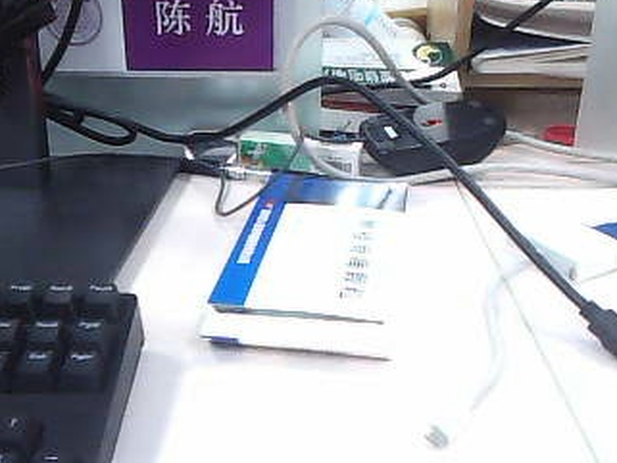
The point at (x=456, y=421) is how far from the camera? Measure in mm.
388 millimetres
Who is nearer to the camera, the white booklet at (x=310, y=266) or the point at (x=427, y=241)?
the white booklet at (x=310, y=266)
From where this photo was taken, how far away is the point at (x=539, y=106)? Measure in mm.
714 millimetres
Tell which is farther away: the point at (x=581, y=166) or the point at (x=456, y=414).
the point at (x=581, y=166)
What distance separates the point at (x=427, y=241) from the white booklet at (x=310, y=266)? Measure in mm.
112 millimetres
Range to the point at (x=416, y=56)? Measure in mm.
711 millimetres
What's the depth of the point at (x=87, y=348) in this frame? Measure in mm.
368 millimetres
